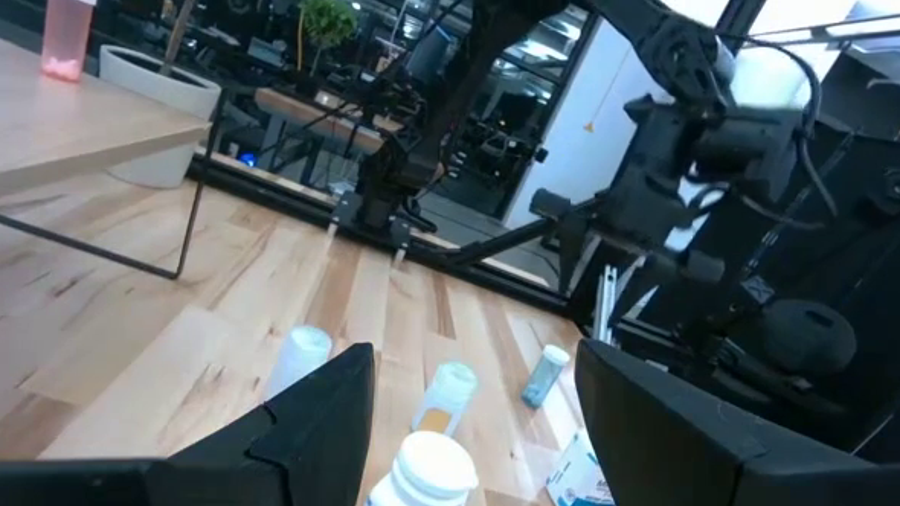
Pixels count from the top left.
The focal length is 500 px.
left or right of the jaws: the white bottle @ <415, 502> Answer: left
Estimate the distance between the camera and the white bottle @ <415, 502>. Use inches. A rough figure will do. Leave out the unit. Answer: 9
For alignment with the white bottle @ <415, 502>, how much vertical motion in the tool frame does the gripper need? Use inches. A rough figure will do. Leave out the unit. Use signs: + is down. Answer: 5
